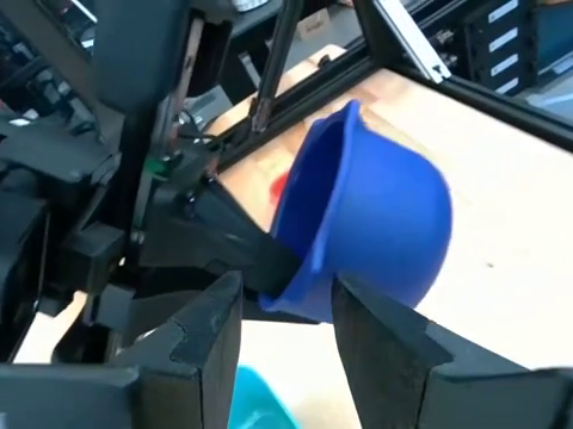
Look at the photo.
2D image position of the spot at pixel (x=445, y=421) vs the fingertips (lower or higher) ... lower
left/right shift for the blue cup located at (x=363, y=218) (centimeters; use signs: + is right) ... +2.3
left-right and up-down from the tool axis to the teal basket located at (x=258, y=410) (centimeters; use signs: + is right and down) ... [-0.3, +19.1]
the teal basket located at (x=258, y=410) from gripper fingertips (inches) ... 9.3
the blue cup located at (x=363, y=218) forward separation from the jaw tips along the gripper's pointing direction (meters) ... 0.010
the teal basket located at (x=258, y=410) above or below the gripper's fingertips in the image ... below
